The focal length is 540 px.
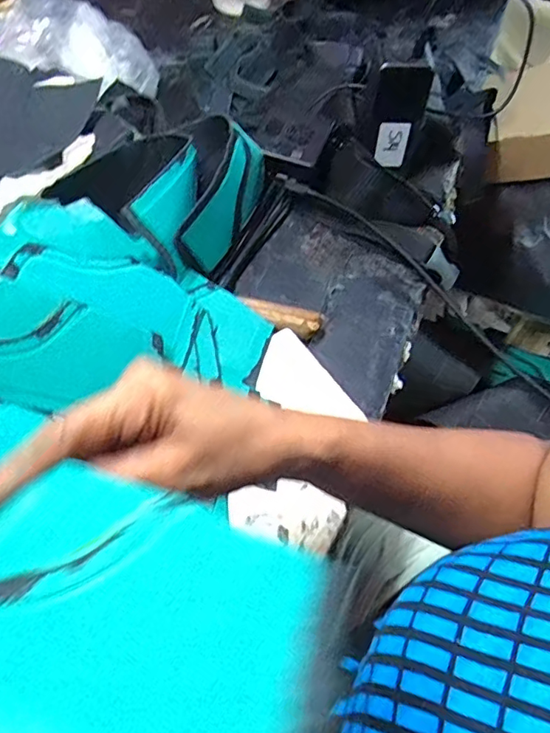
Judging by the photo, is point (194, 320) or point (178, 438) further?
point (194, 320)

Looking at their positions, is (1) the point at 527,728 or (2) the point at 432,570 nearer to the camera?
(1) the point at 527,728

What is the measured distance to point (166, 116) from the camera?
644 mm

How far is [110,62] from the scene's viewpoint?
65.8cm

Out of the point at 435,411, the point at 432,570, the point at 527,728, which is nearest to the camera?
the point at 527,728

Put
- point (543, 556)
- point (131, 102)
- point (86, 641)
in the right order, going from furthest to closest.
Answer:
point (131, 102) > point (543, 556) > point (86, 641)

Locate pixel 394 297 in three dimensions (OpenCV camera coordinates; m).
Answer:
(0.115, -0.066, 0.519)

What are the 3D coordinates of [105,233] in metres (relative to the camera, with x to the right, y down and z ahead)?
(-0.139, -0.109, 0.441)

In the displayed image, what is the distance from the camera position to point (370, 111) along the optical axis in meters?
0.55

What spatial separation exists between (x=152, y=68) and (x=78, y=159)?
0.23 m

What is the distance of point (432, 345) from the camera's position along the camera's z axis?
87.1cm

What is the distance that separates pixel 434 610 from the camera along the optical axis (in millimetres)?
222

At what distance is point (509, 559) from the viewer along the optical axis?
22.1 cm

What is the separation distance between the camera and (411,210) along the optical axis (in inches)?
21.99

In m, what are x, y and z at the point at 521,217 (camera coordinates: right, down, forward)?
(0.389, -0.235, 0.852)

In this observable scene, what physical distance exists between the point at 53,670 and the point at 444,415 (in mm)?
764

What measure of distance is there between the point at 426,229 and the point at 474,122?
17.2 cm

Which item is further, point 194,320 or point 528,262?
point 528,262

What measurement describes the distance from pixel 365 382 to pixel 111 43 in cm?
53.0

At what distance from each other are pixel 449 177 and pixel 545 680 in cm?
55.3

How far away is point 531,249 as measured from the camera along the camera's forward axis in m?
0.86

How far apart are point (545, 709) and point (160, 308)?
34.9 centimetres

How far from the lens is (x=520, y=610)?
0.20 metres
